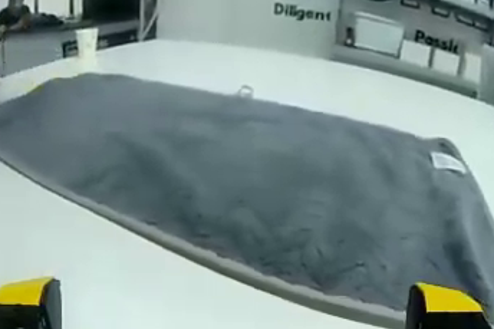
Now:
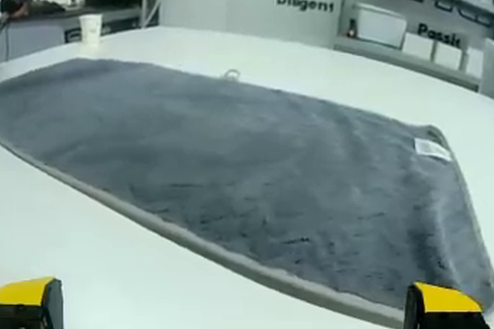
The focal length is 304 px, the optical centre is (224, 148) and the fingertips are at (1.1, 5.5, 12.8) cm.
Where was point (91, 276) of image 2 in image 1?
[96, 286]
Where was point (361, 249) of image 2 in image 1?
[388, 263]
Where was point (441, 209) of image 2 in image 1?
[468, 221]
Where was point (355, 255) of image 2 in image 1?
[383, 269]
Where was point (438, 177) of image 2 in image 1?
[459, 190]
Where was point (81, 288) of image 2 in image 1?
[85, 299]
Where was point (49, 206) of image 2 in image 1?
[53, 219]
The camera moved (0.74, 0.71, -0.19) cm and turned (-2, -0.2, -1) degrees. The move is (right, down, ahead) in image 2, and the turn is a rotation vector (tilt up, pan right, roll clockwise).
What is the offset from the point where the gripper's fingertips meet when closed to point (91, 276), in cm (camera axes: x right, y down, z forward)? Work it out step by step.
In image 1: (96, 286)
Lens distortion: too large to triangulate
Depth by eye: about 15.5 cm
Right of the camera: about -7.8 cm
Down from the camera: about 7.5 cm
From the fingertips = (right, down, depth) - fingertips = (-7.8, 7.5, 15.5) - (1.1, 5.5, 12.8) = (-8.9, 2.0, 2.7) cm
Between the fingers? no
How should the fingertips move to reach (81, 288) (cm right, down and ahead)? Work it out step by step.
In image 1: (85, 299)
Lens distortion: too large to triangulate
Depth by eye: about 14.6 cm
Right of the camera: about -8.1 cm
Down from the camera: about 8.0 cm
From the fingertips = (right, down, depth) - fingertips = (-8.1, 8.0, 14.6) - (1.1, 5.5, 12.8) = (-9.2, 2.5, 1.8) cm
Between the fingers? no
